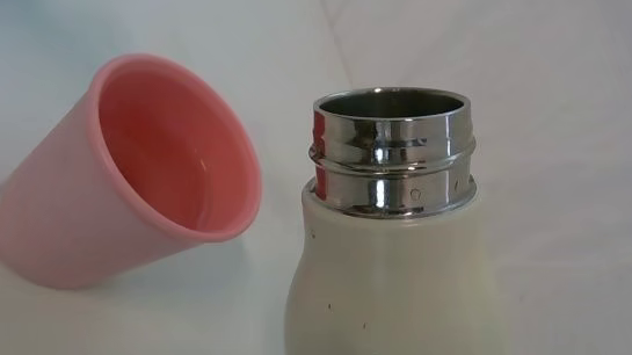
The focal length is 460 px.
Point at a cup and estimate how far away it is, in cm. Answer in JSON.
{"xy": [145, 176], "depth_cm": 19.5}
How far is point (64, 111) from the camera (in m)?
0.212
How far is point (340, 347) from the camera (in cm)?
11.9
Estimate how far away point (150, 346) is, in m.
0.205
